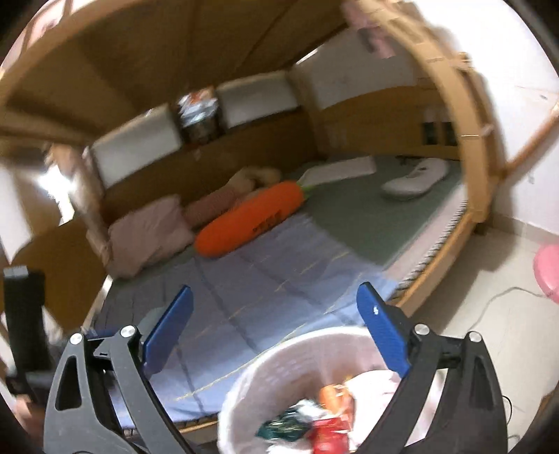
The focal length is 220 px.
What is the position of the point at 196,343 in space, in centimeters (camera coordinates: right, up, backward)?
(-19.2, -27.6, -43.3)

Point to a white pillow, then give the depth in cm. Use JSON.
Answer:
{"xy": [415, 178], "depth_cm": 71.0}

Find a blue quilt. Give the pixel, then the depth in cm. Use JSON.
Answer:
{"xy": [265, 279], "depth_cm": 58.2}

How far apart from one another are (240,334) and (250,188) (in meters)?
1.04

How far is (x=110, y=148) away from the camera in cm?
124.8

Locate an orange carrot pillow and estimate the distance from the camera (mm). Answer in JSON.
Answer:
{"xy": [248, 217], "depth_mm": 814}

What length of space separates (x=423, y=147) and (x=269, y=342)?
1.24 m

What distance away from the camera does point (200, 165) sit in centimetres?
152.5

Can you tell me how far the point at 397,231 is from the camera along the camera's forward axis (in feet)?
1.84

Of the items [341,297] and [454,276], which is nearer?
[341,297]

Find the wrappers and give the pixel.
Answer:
(317, 426)

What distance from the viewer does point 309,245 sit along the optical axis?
66.0 cm

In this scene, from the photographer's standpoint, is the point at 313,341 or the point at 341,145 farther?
the point at 341,145

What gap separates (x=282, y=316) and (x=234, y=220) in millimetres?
456

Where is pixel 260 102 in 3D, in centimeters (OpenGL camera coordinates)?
(-14.2, 106.9, -162.3)

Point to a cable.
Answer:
(501,294)

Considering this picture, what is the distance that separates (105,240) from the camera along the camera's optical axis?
1.10 m

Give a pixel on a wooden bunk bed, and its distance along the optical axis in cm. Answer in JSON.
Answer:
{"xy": [444, 251], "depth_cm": 46.6}

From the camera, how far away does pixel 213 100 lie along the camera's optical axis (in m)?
1.57

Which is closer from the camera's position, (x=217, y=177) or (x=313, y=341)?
(x=313, y=341)

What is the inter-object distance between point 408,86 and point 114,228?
6.191 feet

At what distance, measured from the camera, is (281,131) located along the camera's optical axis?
1716 mm

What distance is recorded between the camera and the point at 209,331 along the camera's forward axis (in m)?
0.46
